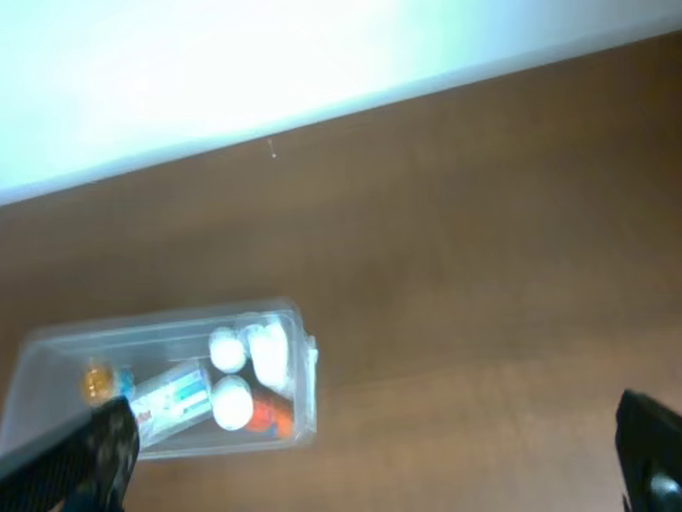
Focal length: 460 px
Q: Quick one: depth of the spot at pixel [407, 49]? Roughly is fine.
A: The distance from the camera to the spot at pixel [407, 49] is 66 centimeters.
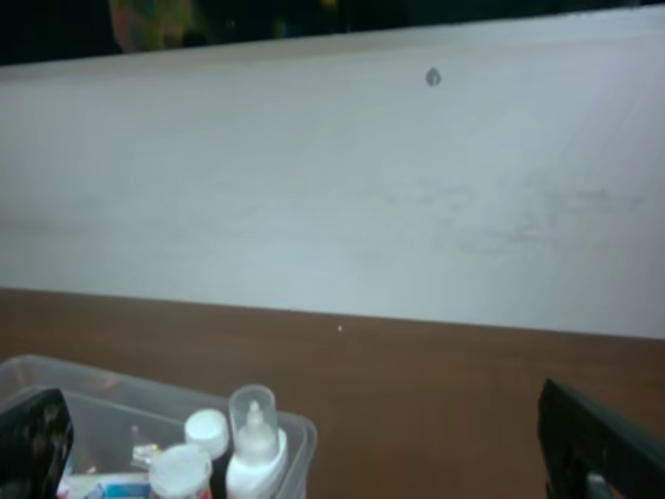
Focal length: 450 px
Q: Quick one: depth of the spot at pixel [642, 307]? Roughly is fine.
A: The distance from the camera to the spot at pixel [642, 307] is 62 centimeters.
